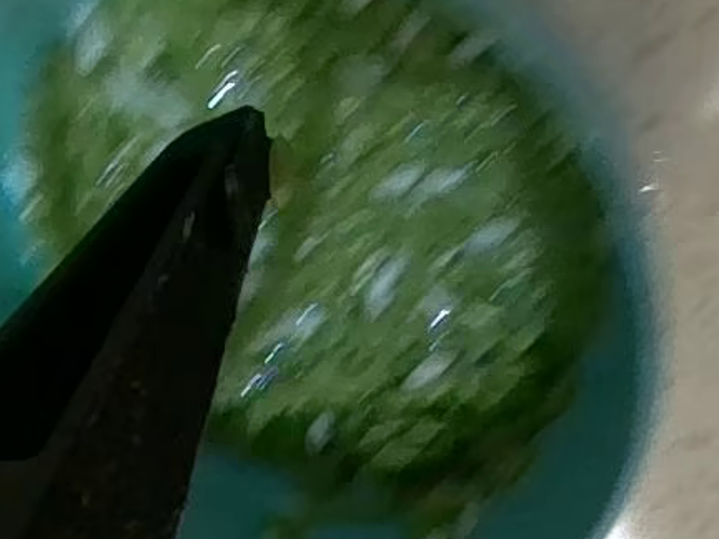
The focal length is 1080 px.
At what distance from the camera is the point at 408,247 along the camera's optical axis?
170 mm

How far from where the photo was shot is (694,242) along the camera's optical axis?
0.168 m

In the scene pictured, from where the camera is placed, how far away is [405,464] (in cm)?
18.2

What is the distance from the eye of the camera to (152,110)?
18.3 centimetres

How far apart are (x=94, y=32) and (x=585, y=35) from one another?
3.11 inches

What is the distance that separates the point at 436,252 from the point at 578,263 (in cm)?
2.2

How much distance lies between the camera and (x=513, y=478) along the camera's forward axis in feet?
0.566

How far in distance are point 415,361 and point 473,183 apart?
32 millimetres

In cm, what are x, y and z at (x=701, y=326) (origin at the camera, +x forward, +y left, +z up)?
(17.3, -5.7, -1.0)

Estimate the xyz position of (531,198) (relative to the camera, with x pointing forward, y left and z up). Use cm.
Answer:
(16.3, -2.6, 1.1)

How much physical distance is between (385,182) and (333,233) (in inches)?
0.47

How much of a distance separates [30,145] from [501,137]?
7.9 centimetres

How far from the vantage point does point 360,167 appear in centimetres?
16.9

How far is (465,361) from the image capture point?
0.575 feet

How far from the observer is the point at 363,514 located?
185 mm

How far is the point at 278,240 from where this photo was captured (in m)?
0.176

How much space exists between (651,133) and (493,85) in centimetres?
2.6

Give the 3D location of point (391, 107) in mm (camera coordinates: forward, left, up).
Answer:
(168, -5, 25)
